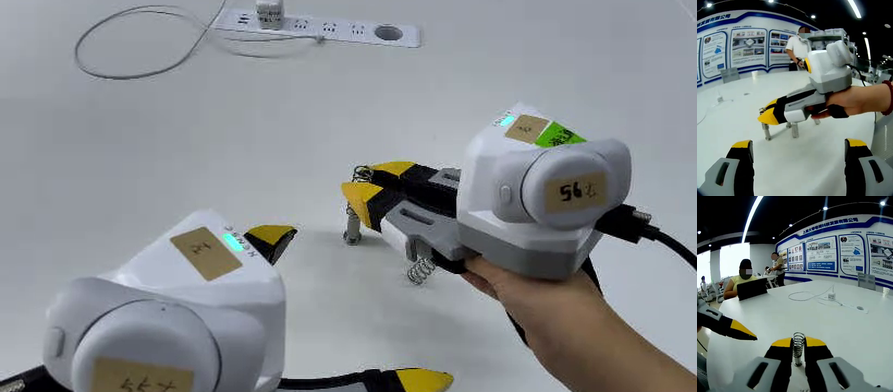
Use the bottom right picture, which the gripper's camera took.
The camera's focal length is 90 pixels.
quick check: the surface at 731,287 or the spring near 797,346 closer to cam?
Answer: the spring near 797,346
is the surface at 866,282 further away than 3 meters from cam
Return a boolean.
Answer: false
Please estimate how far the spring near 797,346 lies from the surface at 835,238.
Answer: about 2.51 meters
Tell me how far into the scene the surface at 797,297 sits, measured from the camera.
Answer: about 0.50 meters
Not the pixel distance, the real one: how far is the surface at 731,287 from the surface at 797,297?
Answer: about 0.80 meters
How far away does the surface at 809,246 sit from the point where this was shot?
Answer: about 2.54 meters
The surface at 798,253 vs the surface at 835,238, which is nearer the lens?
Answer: the surface at 835,238
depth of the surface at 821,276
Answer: about 2.52 meters
